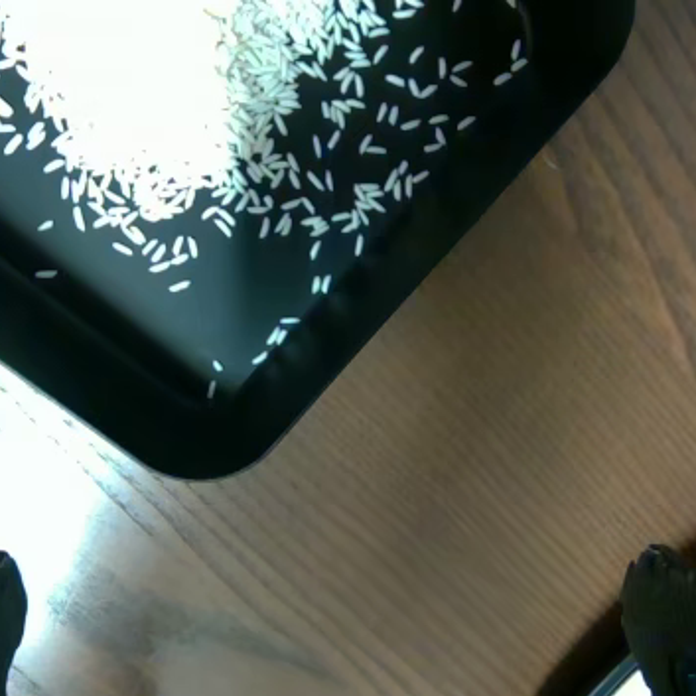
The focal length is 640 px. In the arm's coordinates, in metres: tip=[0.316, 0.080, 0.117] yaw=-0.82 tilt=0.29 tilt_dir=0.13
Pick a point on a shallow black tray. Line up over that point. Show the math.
Shallow black tray: pixel (95, 342)
Spot straight below the gripper: (265, 389)
Offset right in the picture ≈ -0.052 m
Offset up in the picture ≈ 0.013 m
Picture right, in the arm's axes = (cos(yaw), sin(yaw)) = (cos(-0.82), sin(-0.82)) = (0.682, -0.731)
Picture up, in the arm's axes = (-sin(yaw), cos(yaw)) = (0.731, 0.682)
Move = offset right × picture right + offset up × picture up = -0.052 × (0.682, -0.731) + 0.013 × (0.731, 0.682) = (-0.026, 0.047) m
Goal = tip + move = (0.316, 0.080) + (-0.026, 0.047) = (0.290, 0.127) m
Length of the move = √((-0.026)² + 0.047²) = 0.054 m
Lined up already (within 0.02 m)? 0.054 ≥ 0.02, so no
